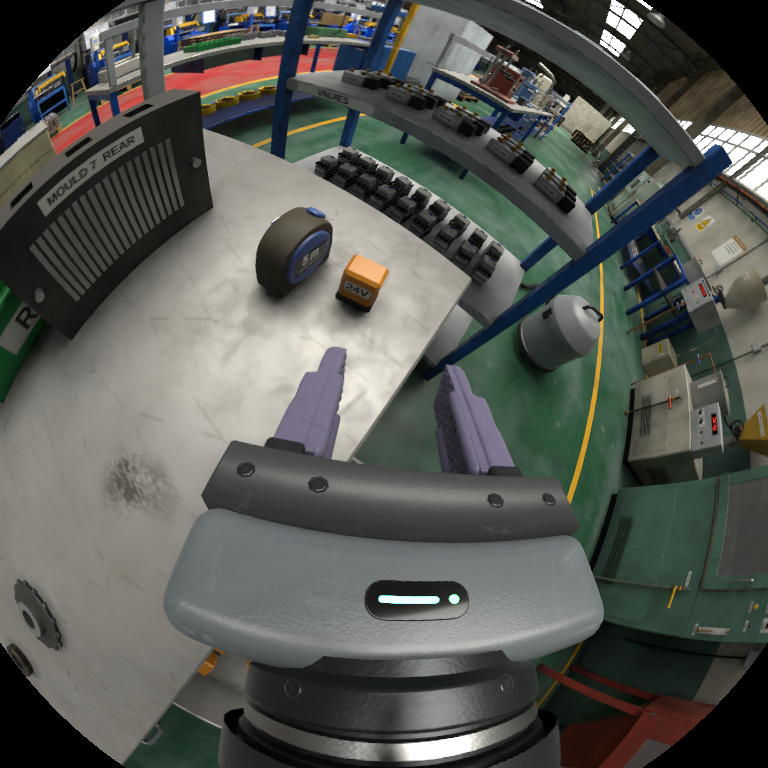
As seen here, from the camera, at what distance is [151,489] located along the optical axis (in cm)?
15.6

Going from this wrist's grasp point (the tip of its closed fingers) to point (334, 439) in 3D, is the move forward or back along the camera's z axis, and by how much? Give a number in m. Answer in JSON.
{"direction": "back", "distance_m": 0.034}

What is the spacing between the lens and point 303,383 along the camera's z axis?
0.11 metres

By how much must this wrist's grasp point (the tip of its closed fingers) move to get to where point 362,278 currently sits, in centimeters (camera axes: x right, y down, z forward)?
(-2.2, -8.2, 6.2)

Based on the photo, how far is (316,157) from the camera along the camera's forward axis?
759 millimetres

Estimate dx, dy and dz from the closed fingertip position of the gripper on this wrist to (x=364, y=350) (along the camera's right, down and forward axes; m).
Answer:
(-0.022, -0.026, 0.092)

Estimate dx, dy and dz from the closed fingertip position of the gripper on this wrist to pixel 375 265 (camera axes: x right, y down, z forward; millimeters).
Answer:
(-12, -97, 68)

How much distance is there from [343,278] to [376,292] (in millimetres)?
30

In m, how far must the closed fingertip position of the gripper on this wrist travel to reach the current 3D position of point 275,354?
0.12

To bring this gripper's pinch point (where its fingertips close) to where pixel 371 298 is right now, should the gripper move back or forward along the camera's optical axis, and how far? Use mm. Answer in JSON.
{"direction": "forward", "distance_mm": 79}

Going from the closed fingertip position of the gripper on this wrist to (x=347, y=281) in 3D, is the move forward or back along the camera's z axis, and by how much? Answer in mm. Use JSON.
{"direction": "forward", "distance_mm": 68}

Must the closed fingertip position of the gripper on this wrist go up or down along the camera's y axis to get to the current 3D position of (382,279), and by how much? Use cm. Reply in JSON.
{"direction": "up", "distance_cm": 8.3}

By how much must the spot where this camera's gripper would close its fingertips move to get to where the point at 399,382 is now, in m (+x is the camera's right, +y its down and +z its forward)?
(0.009, 0.002, 0.093)

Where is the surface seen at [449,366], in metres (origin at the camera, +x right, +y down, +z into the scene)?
(0.035, -0.009, 0.146)

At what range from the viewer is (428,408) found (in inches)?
45.99

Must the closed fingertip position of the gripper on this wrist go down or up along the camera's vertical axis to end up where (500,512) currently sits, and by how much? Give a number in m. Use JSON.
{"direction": "down", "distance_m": 0.034}

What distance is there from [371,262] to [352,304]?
44 mm

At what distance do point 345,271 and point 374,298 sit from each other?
0.118 feet

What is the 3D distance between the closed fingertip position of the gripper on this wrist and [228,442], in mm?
138

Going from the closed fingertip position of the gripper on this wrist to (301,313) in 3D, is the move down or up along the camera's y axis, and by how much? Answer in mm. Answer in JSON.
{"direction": "up", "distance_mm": 60}
